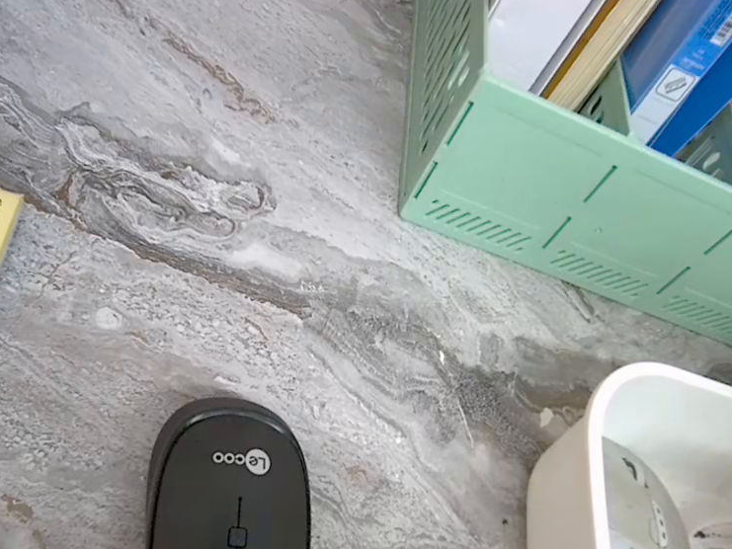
What's the depth to the surface at (x=706, y=427) (inches)? Roughly is fine. Digits only.
12
What's the depth to the surface at (x=183, y=102) (inches)? Roughly is fine. Digits only.
14
What's the depth to the surface at (x=354, y=474) (inches)? Roughly is fine. Digits only.
11
What's the depth to the surface at (x=585, y=65) (inches)? Roughly is fine. Digits only.
14
What's the depth to the surface at (x=143, y=247) (inches)? Roughly is fine. Digits only.
12
What's the depth to the surface at (x=99, y=98) (inches)? Roughly is fine. Digits only.
13
